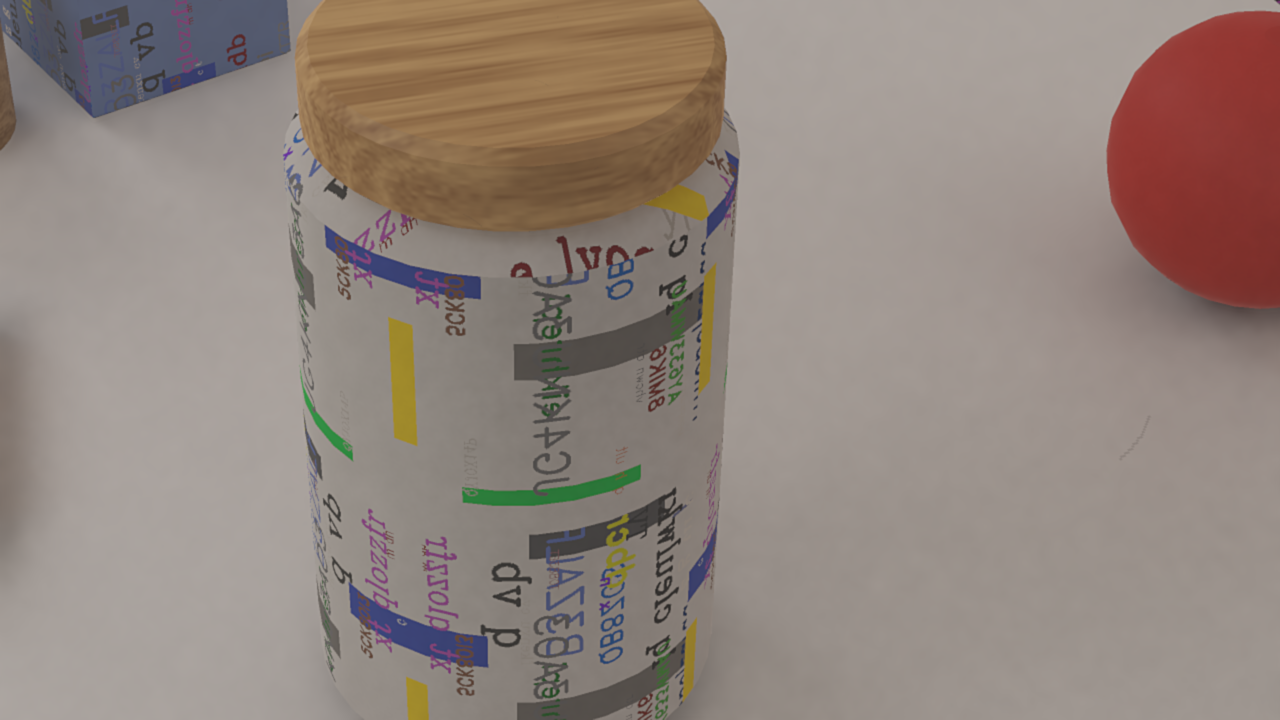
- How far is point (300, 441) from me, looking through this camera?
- Roughly 20.1 inches
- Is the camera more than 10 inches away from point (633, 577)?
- Yes
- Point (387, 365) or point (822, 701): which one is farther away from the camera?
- Point (822, 701)
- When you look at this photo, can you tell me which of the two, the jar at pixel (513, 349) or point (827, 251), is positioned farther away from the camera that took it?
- Point (827, 251)
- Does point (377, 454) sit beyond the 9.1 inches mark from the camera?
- Yes
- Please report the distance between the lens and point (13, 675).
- Roughly 17.9 inches
